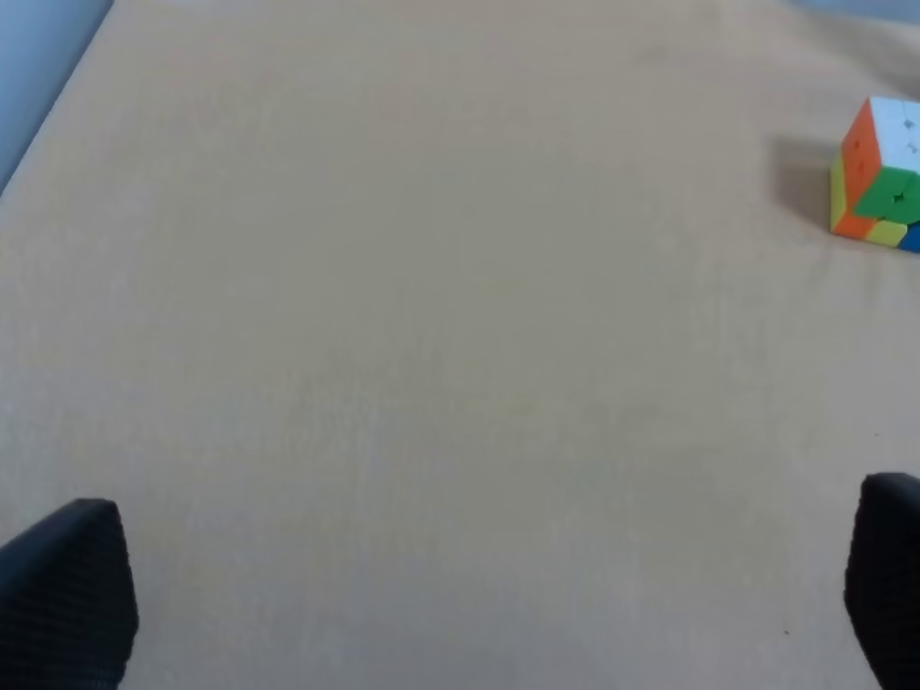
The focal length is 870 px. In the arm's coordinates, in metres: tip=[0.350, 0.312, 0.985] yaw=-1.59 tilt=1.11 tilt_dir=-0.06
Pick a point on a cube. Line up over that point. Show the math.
Cube: pixel (880, 173)
Going straight down, the gripper lands: below the picture
Offset right in the picture ≈ 0.225 m
Offset up in the picture ≈ 0.291 m
Picture right, in the arm's axes = (cos(yaw), sin(yaw)) = (cos(-1.59), sin(-1.59)) = (-0.019, -1.000)
Picture up, in the arm's axes = (-sin(yaw), cos(yaw)) = (1.000, -0.019)
Move = offset right × picture right + offset up × picture up = 0.225 × (-0.019, -1.000) + 0.291 × (1.000, -0.019) = (0.287, -0.231) m
New position = tip + move = (0.350, 0.312) + (0.287, -0.231) = (0.637, 0.081) m
Length of the move = √(0.287² + (-0.231)²) = 0.368 m
Already lined up (within 0.02 m)? 0.368 ≥ 0.02, so no
